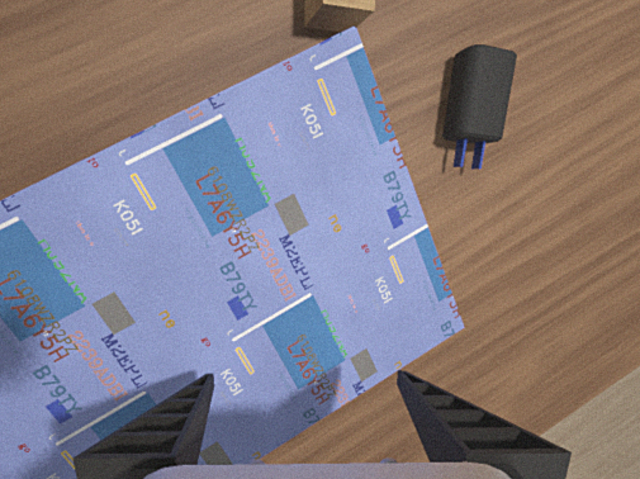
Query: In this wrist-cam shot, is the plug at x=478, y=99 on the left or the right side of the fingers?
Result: right
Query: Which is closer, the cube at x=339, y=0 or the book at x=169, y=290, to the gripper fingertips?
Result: the book
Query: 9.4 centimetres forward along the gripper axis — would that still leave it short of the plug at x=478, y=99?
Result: no
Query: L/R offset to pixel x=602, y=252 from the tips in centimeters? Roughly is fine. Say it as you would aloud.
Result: right: twenty-two centimetres
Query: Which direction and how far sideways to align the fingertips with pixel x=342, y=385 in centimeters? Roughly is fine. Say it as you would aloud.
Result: right: two centimetres
